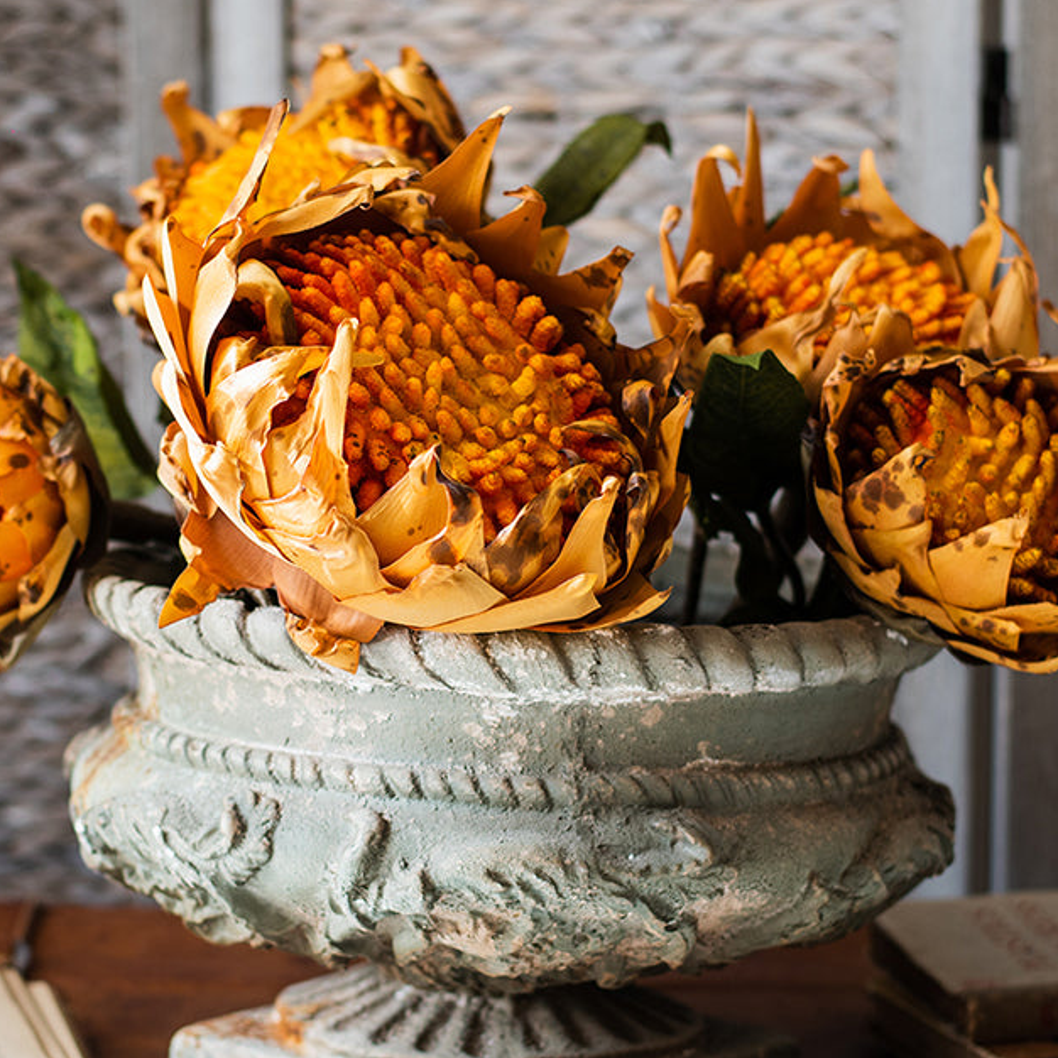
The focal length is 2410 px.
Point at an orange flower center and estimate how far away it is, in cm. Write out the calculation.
Location: (447, 370)
Endpoints: (274, 245), (622, 469)
Size in pixels = √((622 − 274)² + (469 − 245)²) = 414 px
Real size ≈ 12.1 cm
Depth = focal length × real size / size in pixels = 2410 × 12.1 / 414 = 70.4 cm
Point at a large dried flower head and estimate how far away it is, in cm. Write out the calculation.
Location: (409, 416)
Endpoints: (146, 299), (673, 523)
Size in pixels = √((673 − 146)² + (523 − 299)²) = 573 px
Real size ≈ 16.5 cm
Depth = focal length × real size / size in pixels = 2410 × 16.5 / 573 = 69.4 cm
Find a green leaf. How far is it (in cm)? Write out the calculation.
Location: (81, 382)
Endpoints: (14, 262), (146, 494)
Size in pixels = √((146 − 14)² + (494 − 262)²) = 267 px
Real size ≈ 9.9 cm
Depth = focal length × real size / size in pixels = 2410 × 9.9 / 267 = 89.4 cm
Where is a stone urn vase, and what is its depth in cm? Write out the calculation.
Location: (502, 861)
Endpoints: (83, 854), (942, 861)
Size in pixels = √((942 − 83)² + (861 − 854)²) = 859 px
Real size ≈ 26.6 cm
Depth = focal length × real size / size in pixels = 2410 × 26.6 / 859 = 74.6 cm
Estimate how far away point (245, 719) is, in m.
0.76
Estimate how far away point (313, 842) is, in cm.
74.1
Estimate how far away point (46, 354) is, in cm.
90.2
